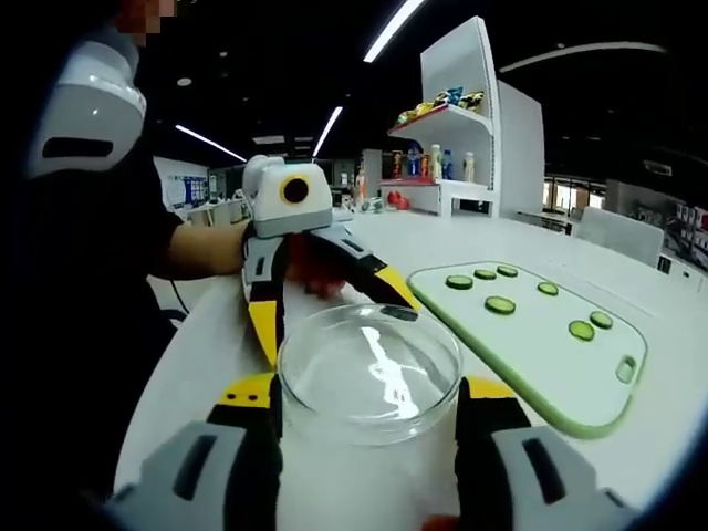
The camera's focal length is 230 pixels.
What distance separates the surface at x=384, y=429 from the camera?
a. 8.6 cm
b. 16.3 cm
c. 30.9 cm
a

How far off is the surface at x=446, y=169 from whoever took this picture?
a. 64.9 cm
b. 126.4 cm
b

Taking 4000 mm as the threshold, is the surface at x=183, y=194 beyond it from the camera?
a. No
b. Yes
b

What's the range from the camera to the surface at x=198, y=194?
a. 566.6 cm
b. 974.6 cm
a

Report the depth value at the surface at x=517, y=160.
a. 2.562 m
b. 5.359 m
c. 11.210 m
a

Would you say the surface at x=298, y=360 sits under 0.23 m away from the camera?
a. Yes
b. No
a

